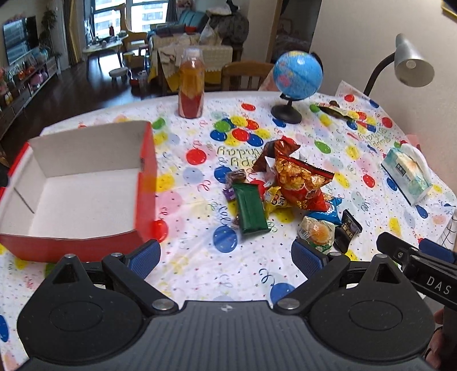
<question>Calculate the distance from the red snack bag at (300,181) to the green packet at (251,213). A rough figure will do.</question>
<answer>9 cm</answer>
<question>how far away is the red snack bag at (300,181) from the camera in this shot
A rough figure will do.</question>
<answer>31 cm</answer>
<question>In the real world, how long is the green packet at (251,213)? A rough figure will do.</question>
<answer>8 cm</answer>
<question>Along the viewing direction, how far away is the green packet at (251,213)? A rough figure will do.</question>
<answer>34 cm</answer>
